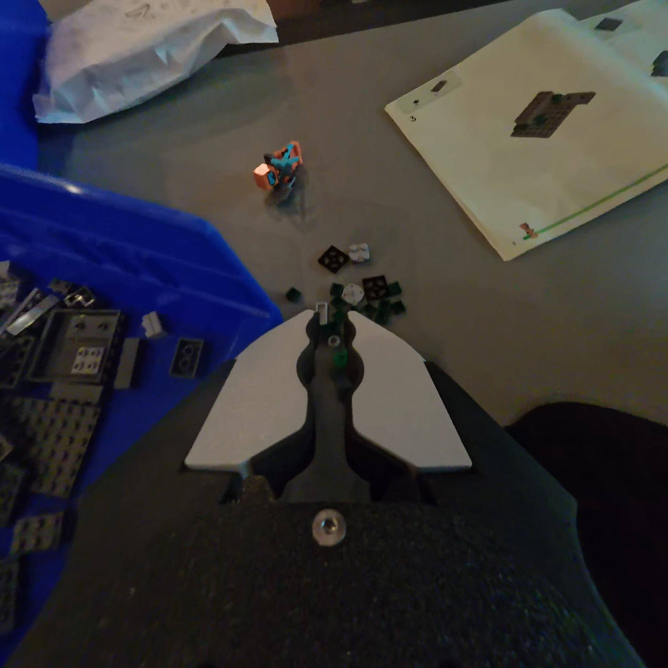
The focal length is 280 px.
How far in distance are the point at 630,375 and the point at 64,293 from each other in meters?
0.365

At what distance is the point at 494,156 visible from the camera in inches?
8.64

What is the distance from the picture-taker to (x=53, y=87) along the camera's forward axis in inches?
8.93

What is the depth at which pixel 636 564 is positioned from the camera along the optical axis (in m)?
0.125

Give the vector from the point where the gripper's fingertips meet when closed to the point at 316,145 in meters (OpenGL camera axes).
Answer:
(-0.014, 0.152, -0.096)

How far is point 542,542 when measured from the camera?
5.1cm

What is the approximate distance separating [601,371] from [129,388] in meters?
0.286

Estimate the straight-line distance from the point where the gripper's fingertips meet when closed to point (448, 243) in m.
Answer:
0.118

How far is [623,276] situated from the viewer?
187 mm

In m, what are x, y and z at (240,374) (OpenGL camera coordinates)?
(-0.029, -0.013, -0.088)

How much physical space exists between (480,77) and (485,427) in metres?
0.304

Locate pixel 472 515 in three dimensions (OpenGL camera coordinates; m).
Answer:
(0.027, -0.035, -0.055)

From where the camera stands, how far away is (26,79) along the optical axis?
0.258 meters

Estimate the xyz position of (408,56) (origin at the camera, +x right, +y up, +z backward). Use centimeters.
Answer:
(7.2, 26.7, -26.9)

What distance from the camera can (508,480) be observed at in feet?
0.200

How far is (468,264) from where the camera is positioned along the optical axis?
0.197m

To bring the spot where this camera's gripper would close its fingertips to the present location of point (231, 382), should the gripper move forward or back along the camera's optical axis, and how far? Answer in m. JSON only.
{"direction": "back", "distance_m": 0.059}

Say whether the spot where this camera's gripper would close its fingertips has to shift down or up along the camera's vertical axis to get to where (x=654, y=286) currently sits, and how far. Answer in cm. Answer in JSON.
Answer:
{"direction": "up", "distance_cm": 2.2}

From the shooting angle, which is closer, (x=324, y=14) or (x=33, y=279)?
(x=33, y=279)

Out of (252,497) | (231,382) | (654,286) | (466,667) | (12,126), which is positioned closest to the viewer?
(466,667)

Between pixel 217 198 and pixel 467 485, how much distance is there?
0.251 metres

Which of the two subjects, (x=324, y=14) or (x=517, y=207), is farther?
(x=324, y=14)

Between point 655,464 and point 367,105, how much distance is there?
1.045 feet

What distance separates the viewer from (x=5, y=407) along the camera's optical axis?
0.170 m

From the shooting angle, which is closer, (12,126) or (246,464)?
(246,464)

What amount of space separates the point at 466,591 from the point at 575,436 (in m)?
0.147

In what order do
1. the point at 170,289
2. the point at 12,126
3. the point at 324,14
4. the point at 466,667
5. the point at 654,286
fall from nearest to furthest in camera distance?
the point at 466,667, the point at 170,289, the point at 654,286, the point at 12,126, the point at 324,14
